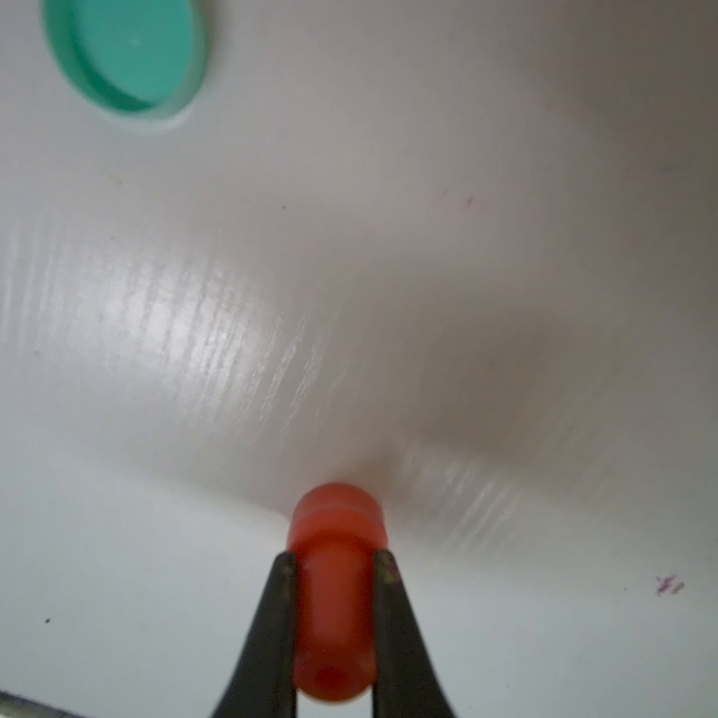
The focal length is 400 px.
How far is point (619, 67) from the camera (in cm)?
7.5
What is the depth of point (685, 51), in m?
0.074
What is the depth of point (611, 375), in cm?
9.4
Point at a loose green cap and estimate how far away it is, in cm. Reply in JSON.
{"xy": [128, 53], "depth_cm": 7.2}
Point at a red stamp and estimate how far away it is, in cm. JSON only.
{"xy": [334, 597], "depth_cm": 7.5}
